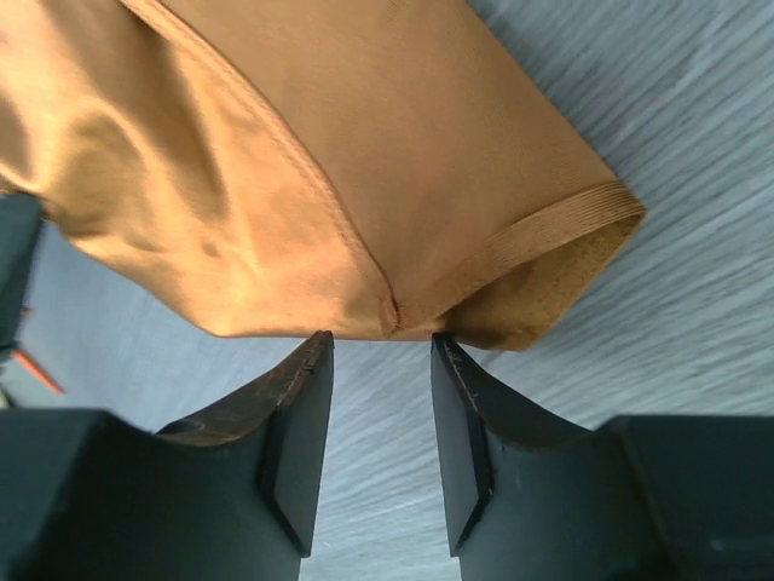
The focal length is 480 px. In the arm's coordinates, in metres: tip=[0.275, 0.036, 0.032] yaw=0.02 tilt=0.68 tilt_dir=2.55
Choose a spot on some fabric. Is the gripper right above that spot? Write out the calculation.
Fabric: pixel (351, 168)
Where the gripper would land: (388, 339)
Offset right in the image ≈ -0.011 m
Offset up in the image ≈ 0.053 m
Image right, in the arm's axes = (cos(yaw), sin(yaw)) = (cos(0.02), sin(0.02)) = (1.000, 0.020)
Image up, in the arm's axes = (-sin(yaw), cos(yaw)) = (-0.020, 1.000)
Move = offset right × image right + offset up × image up = -0.011 × (1.000, 0.020) + 0.053 × (-0.020, 1.000) = (-0.012, 0.053) m
Goal = tip + move = (0.275, 0.036) + (-0.012, 0.053) = (0.263, 0.089) m
Distance to move = √((-0.012)² + 0.053²) = 0.054 m
Lined up (within 0.02 m)? 0.054 ≥ 0.02, so no
